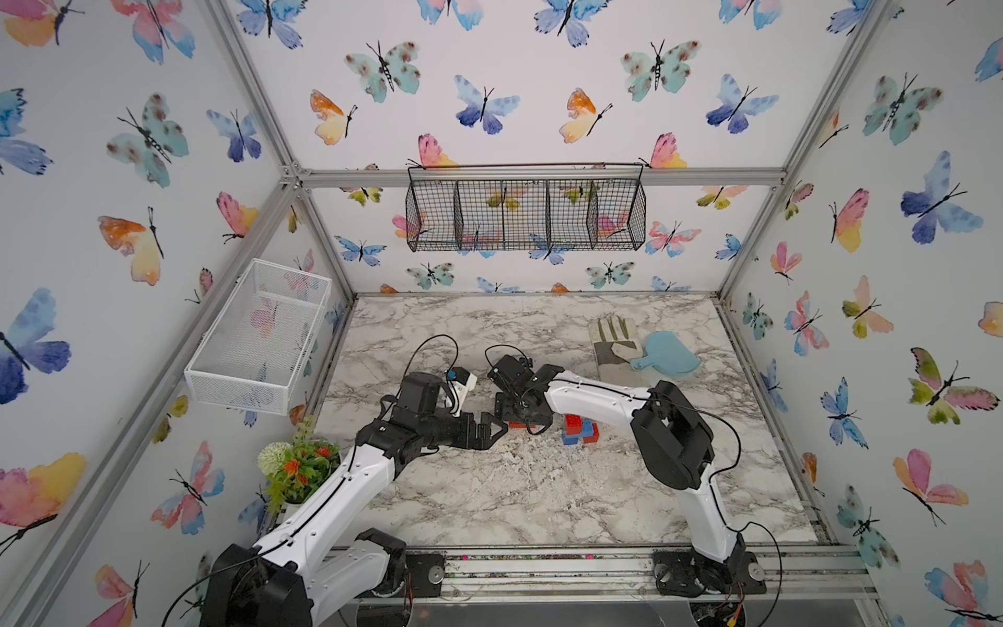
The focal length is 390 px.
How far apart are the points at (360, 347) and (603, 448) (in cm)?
70.6
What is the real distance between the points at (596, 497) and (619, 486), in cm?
5.7
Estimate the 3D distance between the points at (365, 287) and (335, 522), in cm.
90.4
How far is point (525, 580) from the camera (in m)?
0.749
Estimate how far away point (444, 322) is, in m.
1.163
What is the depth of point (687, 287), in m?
1.262
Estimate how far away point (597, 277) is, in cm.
123.3
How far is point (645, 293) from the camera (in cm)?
125.7
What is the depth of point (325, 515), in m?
0.464
